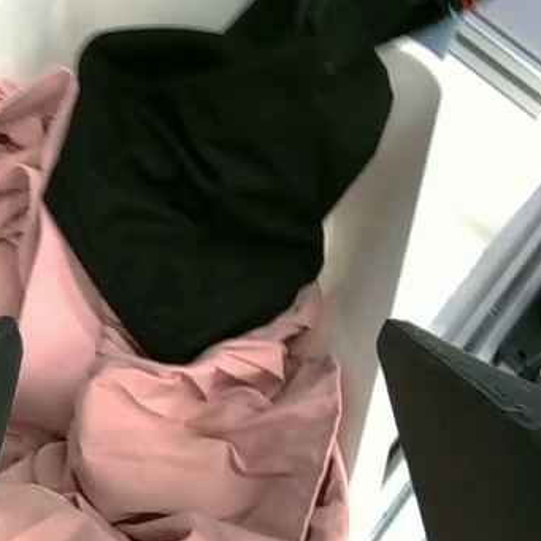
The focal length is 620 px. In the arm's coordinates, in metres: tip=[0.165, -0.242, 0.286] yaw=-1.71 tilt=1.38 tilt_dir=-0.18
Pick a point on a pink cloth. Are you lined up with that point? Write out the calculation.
Pink cloth: at (180, 475)
Spot straight below the gripper: (145, 462)
Gap right in the image ≈ 0.017 m
Gap up in the image ≈ -0.004 m
Image right, in the arm's axes = (cos(yaw), sin(yaw)) = (cos(-1.71), sin(-1.71)) = (-0.139, -0.990)
Image up, in the arm's axes = (-sin(yaw), cos(yaw)) = (0.990, -0.139)
Move = gap right * image right + gap up * image up = 0.017 * (-0.139, -0.990) + (-0.004) * (0.990, -0.139) = (-0.006, -0.016) m
New position = tip + move = (0.165, -0.242) + (-0.006, -0.016) = (0.159, -0.258) m
Distance to move = sqrt((-0.006)^2 + (-0.016)^2) = 0.017 m
Lined up (within 0.02 m)? 0.017 < 0.02, so yes
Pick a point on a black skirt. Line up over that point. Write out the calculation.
Black skirt: at (210, 175)
Spot straight below the gripper: (145, 462)
Gap right in the image ≈ 0.025 m
Gap up in the image ≈ 0.148 m
Image right, in the arm's axes = (cos(yaw), sin(yaw)) = (cos(-1.71), sin(-1.71)) = (-0.139, -0.990)
Image up, in the arm's axes = (-sin(yaw), cos(yaw)) = (0.990, -0.139)
Move = gap right * image right + gap up * image up = 0.025 * (-0.139, -0.990) + 0.148 * (0.990, -0.139) = (0.143, -0.045) m
New position = tip + move = (0.165, -0.242) + (0.143, -0.045) = (0.308, -0.287) m
Distance to move = sqrt(0.143^2 + (-0.045)^2) = 0.150 m
Lined up before the move (within 0.02 m)? 0.150 >= 0.02, so no
